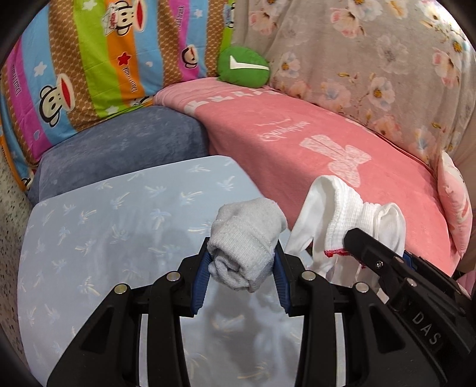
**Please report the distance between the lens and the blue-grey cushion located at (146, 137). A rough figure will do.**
~57 centimeters

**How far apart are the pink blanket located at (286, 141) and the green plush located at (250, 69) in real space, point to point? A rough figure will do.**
~78 centimeters

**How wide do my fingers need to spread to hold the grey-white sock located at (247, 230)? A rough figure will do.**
~4 centimeters

